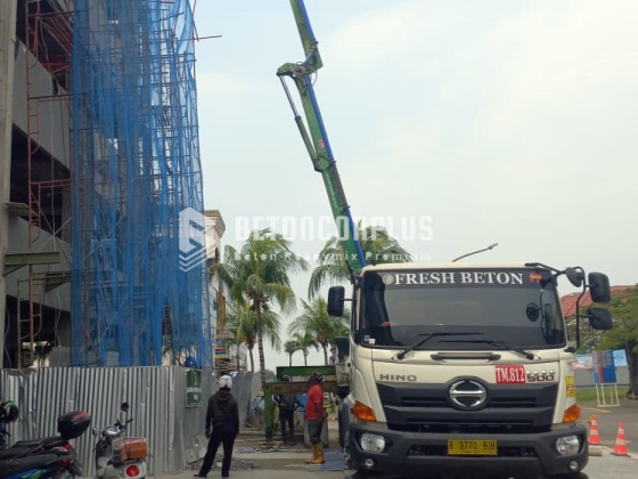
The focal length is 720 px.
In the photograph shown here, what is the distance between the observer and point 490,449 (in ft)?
22.3

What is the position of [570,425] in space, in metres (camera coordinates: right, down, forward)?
(2.46, 1.82, 7.08)

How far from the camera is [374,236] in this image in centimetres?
2996

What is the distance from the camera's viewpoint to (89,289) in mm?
15113

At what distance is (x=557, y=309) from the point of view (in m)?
7.73

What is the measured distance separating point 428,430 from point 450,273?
177cm

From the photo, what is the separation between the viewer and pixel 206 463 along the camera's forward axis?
11.1 meters

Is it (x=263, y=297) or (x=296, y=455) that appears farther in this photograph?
(x=263, y=297)

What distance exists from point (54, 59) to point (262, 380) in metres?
14.7

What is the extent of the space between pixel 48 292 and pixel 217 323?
27509 millimetres

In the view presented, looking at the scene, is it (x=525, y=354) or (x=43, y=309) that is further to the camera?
(x=43, y=309)

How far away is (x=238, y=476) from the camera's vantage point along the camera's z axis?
11594 millimetres

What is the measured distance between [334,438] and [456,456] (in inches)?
519

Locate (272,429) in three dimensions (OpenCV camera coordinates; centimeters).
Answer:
(-115, 473, 1786)

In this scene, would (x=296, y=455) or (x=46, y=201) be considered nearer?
(x=296, y=455)

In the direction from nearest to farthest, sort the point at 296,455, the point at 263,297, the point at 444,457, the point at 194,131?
the point at 444,457 → the point at 296,455 → the point at 194,131 → the point at 263,297

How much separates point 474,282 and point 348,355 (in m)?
2.64

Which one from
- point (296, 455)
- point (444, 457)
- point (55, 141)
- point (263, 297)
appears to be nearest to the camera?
point (444, 457)

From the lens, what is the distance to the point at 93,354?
15060mm

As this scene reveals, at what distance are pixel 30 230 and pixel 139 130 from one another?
4.01 metres

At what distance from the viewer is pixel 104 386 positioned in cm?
1179

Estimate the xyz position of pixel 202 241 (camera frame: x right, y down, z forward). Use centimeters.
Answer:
(-360, 5, 2204)

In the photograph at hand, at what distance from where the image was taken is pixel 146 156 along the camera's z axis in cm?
1780
